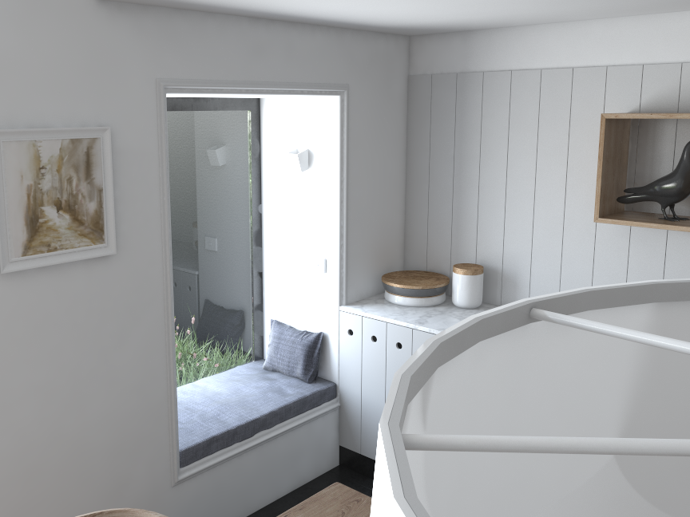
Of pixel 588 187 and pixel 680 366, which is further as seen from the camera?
pixel 588 187

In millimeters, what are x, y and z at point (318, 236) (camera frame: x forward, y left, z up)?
(3716, 142, 116)

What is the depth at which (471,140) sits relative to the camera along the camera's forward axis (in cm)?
368

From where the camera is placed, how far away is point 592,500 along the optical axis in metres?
0.41

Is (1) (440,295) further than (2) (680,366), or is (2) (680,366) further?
(1) (440,295)

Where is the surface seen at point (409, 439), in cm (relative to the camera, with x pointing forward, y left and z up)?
(21, -2, -5)

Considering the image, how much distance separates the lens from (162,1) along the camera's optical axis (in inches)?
97.9

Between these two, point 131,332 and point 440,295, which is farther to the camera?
point 440,295

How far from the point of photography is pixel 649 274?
322cm

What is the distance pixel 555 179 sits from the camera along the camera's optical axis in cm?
343

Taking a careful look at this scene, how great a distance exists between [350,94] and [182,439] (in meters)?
1.83

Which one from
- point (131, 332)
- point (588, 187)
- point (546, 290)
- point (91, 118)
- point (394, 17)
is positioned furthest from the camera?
point (546, 290)

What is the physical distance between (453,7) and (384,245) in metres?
1.49

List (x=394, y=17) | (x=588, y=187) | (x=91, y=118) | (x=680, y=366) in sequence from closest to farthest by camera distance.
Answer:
(x=680, y=366)
(x=91, y=118)
(x=394, y=17)
(x=588, y=187)

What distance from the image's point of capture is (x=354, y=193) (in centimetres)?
365

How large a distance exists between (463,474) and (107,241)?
7.91ft

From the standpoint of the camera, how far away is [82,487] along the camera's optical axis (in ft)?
8.70

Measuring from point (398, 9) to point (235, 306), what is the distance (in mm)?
1895

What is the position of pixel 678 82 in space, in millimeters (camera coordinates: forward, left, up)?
(3019, -1389, 738)

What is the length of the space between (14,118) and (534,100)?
234cm

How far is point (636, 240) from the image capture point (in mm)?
3236

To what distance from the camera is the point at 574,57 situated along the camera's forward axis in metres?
3.28

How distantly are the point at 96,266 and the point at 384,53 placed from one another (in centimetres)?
194
